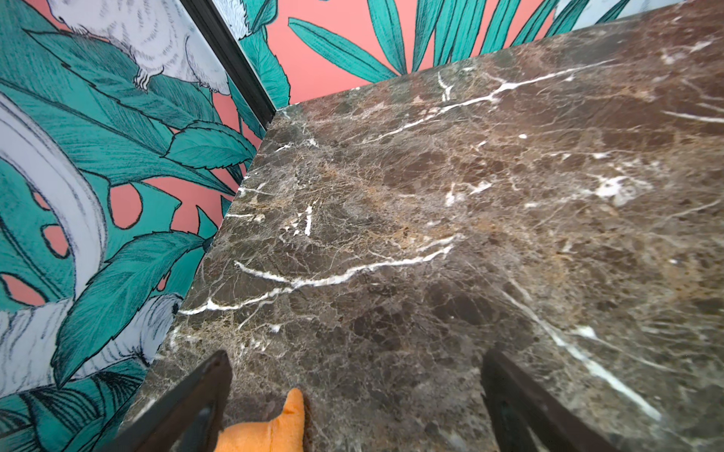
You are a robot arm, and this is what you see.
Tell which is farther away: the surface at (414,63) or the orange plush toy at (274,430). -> The surface at (414,63).
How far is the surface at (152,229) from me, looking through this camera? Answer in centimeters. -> 30.7 centimeters.
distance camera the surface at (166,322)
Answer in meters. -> Around 0.316 meters.
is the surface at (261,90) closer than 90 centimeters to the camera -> yes
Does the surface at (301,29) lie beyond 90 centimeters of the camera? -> no
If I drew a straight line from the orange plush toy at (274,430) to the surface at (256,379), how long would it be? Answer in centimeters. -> About 5.3 centimeters apart.
